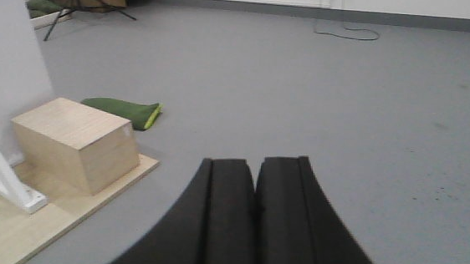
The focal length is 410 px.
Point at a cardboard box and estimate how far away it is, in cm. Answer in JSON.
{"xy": [80, 143], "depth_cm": 150.3}
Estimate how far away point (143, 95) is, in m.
2.363
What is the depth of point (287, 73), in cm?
249.1
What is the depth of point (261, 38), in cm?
313.3
